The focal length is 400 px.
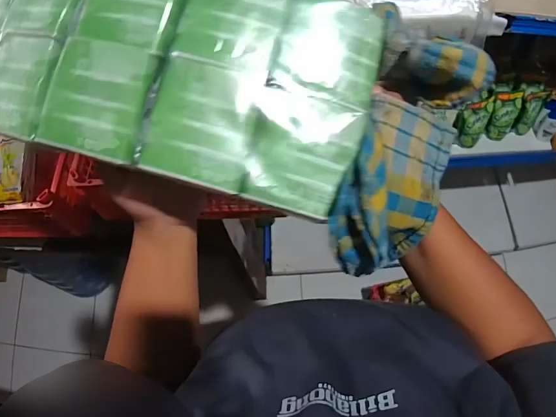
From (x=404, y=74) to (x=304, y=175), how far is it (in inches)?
4.41

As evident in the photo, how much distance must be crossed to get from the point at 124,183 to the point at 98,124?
3.33 inches

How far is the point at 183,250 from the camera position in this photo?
34.8 centimetres

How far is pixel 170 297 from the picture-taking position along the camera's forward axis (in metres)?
0.344

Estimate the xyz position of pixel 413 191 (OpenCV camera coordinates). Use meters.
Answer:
(0.101, -0.012, 0.283)

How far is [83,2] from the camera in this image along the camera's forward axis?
0.229 m

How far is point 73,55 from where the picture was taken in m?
0.228

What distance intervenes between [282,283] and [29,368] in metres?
1.053

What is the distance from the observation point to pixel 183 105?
0.240m

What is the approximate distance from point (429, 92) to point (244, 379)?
254 mm

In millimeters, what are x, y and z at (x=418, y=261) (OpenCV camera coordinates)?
(120, 46, 322)

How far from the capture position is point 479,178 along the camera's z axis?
1286 mm

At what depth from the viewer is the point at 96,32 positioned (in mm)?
228

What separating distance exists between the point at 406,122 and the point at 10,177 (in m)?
0.651

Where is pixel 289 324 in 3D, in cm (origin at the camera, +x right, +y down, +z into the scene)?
(1.0, 9.7, 32.6)

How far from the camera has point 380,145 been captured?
0.276 meters

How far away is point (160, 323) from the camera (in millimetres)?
344
